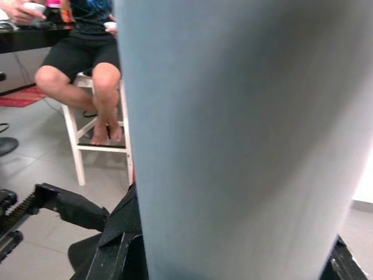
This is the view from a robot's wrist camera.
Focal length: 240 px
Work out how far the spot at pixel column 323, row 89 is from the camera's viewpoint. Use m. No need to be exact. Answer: 0.04 m
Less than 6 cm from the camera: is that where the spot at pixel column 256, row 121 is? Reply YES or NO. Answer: YES
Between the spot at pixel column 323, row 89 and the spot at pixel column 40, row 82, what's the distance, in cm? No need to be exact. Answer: 123 cm
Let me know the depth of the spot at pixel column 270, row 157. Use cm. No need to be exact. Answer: 5 cm
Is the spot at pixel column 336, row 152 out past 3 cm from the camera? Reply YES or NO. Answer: YES
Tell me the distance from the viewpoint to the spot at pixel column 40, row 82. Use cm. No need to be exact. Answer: 104 cm
